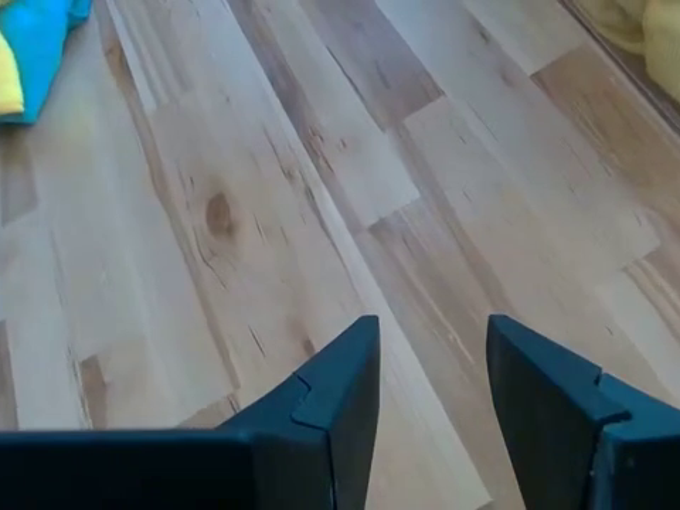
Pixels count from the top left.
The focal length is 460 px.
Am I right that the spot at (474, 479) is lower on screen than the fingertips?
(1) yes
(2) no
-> 1
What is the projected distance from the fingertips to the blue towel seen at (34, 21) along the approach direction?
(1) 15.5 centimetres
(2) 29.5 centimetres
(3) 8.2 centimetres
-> 2
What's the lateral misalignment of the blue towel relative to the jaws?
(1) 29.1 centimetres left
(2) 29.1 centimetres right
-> 1
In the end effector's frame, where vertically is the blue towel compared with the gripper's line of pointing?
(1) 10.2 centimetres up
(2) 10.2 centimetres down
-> 1
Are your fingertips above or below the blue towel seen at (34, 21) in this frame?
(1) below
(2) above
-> 1
